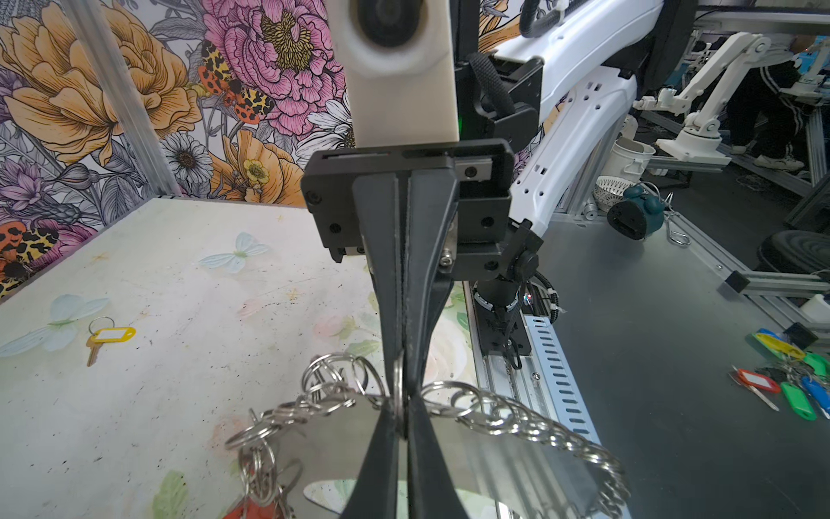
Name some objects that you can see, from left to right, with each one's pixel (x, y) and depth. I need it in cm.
1. key with yellow tag: [102, 336]; 40.2 cm
2. yellow key tag: [113, 334]; 40.6 cm
3. white plastic basket: [608, 190]; 69.8 cm

